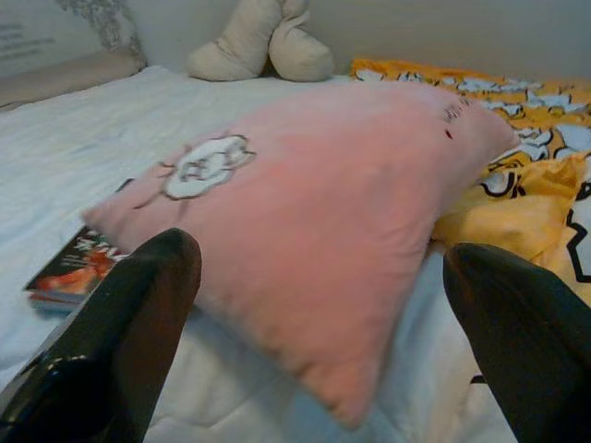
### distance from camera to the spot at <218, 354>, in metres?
The depth is 0.29 metres.

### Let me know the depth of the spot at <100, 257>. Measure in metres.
I'd say 0.36 metres.

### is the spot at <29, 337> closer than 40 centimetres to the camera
Yes

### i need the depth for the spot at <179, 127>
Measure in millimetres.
756 millimetres or so.

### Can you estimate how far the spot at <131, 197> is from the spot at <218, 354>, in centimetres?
It's about 14 centimetres.

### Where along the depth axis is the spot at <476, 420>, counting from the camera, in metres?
Around 0.24 metres.

